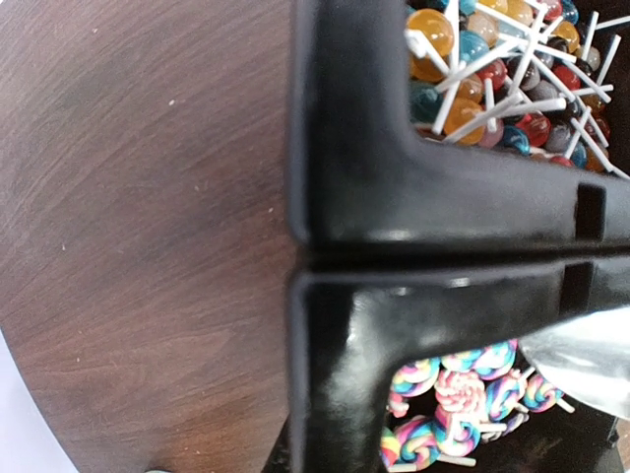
Q: What is the Euclidean distance between the point at column 263, row 361 and the point at column 95, row 252? Answer in inches. Tell me briefly.
A: Close to 5 in.
Q: Pick the nearer of the point at column 82, row 299 and the point at column 208, row 43. Tell me briefly.
A: The nearer one is the point at column 208, row 43.
Q: What depth does the camera see the point at column 272, row 426 at? Answer in inches. Tell me briefly.
A: It's 7 in away.
Q: Using depth, how far is the point at column 208, row 43 from the point at column 106, row 155? Answer in inches. Tell me briefly.
A: Around 4 in.
Q: How far away from the viewer does the point at column 185, row 195 sit? Answer in inches. Tell me briefly.
A: The camera is 7 in from the point at column 185, row 195.
